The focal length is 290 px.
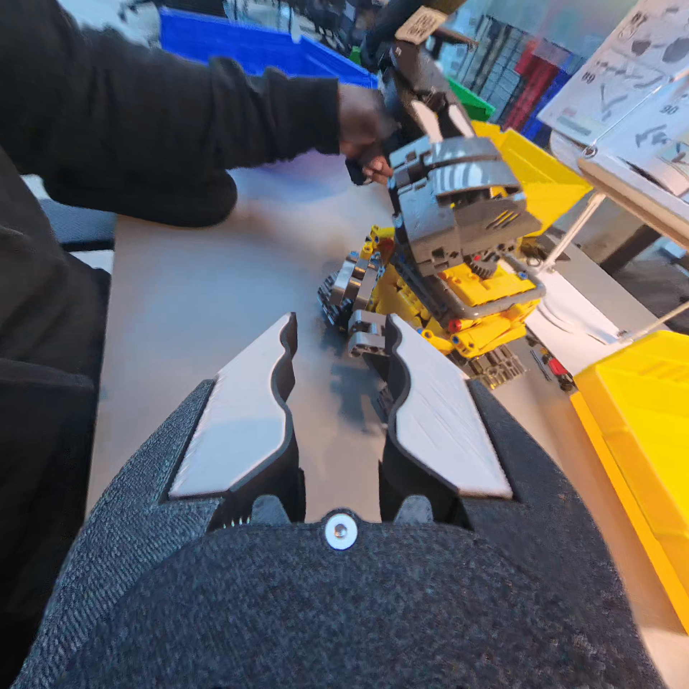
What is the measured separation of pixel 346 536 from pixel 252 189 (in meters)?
0.444

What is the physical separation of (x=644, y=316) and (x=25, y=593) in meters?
0.748

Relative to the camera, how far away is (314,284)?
1.051ft

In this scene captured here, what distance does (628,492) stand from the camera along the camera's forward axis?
0.818ft

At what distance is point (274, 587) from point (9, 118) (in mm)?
380

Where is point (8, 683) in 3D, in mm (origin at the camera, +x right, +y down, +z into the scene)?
(-162, 164, 140)

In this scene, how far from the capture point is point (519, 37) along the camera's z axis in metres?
3.848

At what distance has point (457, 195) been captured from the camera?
168 millimetres

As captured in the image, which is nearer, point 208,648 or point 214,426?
point 208,648

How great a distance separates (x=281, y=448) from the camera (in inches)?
2.78

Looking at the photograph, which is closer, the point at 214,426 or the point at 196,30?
the point at 214,426

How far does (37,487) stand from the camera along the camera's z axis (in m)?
0.152

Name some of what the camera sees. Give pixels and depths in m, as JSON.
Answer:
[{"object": "vehicle", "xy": [466, 283], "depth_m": 0.192}]

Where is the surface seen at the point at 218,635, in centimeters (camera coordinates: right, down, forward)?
(-1.8, 4.1, 4.0)

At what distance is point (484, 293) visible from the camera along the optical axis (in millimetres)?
190

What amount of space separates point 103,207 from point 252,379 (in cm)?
33.8

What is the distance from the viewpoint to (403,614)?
0.042 metres
